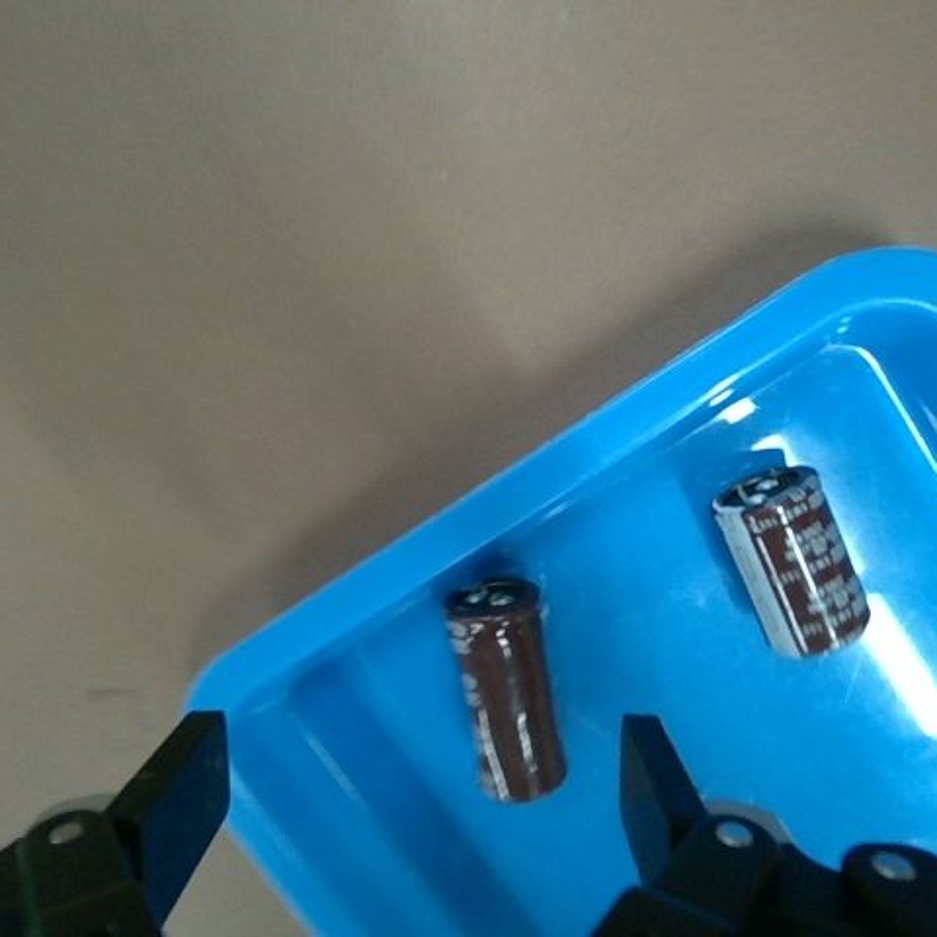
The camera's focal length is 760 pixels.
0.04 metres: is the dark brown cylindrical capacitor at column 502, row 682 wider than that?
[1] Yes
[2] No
[2] No
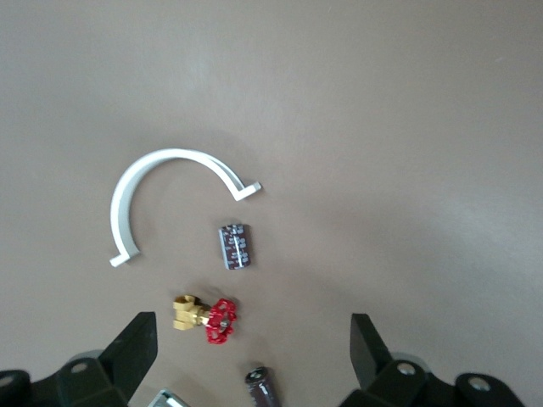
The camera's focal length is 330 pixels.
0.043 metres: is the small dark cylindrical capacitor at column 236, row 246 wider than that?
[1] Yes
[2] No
[2] No
